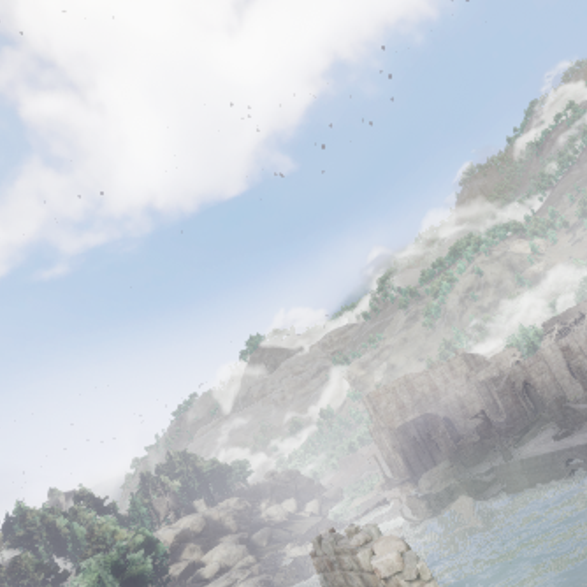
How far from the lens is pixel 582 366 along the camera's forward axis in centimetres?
4649

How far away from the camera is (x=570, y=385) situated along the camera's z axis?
193ft

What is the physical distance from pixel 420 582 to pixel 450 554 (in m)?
30.2

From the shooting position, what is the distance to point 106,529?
76.9 m

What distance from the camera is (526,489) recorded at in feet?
131

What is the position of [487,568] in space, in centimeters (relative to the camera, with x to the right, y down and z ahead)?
(1124, 1596, 3015)

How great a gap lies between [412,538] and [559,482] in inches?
621

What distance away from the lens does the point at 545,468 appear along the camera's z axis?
3970 cm

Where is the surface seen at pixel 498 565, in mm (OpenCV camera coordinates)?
(11706, 15569, 29697)

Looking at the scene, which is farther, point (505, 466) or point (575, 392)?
point (575, 392)

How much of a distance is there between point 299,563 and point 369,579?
5524 cm

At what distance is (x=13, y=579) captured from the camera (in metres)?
70.8

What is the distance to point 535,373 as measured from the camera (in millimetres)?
59435

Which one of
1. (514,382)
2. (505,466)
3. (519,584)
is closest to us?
(519,584)

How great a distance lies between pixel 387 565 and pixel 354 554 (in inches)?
59.6

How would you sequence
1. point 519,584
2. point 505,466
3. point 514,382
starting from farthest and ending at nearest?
point 514,382
point 505,466
point 519,584

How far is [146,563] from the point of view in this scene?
61033mm

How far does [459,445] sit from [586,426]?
1734 cm

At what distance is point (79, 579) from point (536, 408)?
50187 mm

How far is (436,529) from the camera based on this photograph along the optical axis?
42925 mm

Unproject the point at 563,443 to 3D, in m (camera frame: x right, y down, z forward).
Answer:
(20.53, 11.53, 39.17)

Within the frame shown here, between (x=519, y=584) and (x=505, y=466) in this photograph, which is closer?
(x=519, y=584)

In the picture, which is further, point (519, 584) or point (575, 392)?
point (575, 392)
